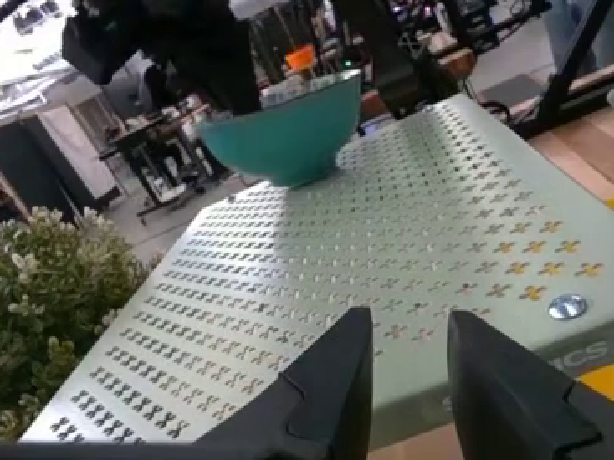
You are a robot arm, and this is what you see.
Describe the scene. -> A teal bowl sits on a pale green metal surface with rows of cross-shaped holes, and dark gripper fingers reach in from the bottom edge. A leafy plant is at the left. Behind are a cluttered workspace, a desk and dark equipment.
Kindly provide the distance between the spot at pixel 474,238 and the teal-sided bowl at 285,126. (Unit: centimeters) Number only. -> 17.5
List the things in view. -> Teal bowl, perforated metal surface, gripper fingers, leafy plant, desk, dark equipment
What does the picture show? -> A tilted close view of a perforated pale green metal surface holding a teal bowl, with a gripper in front and a workspace behind.
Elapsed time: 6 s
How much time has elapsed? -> 6 s
